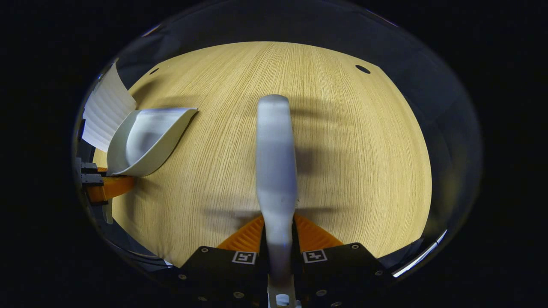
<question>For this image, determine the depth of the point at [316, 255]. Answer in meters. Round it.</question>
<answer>Looks like 0.06 m.</answer>
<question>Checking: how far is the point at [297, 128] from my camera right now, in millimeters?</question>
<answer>Depth: 200 mm.</answer>
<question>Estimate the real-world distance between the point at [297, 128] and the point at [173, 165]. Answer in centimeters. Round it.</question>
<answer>Roughly 21 cm.</answer>
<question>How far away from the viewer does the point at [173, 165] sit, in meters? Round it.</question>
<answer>Somewhere near 0.18 m.</answer>
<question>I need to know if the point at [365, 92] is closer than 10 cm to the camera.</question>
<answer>No.</answer>
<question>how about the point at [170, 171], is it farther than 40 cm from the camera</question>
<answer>No.</answer>
